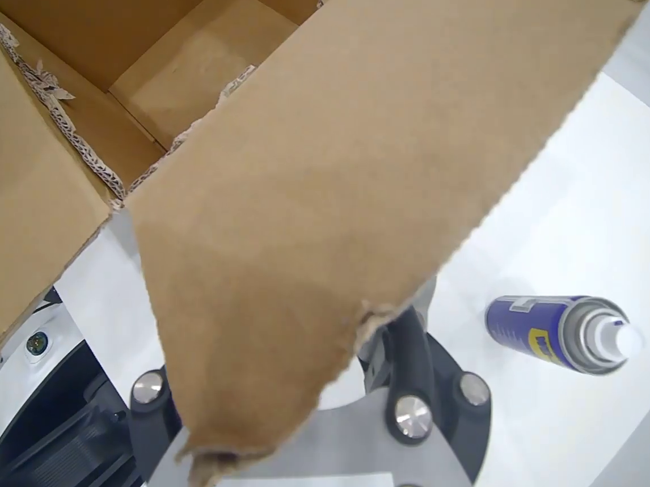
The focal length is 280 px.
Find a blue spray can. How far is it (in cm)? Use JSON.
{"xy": [558, 334], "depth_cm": 14.8}
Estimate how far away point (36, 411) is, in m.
0.537
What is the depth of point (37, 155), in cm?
12.6
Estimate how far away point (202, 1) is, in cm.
34.9
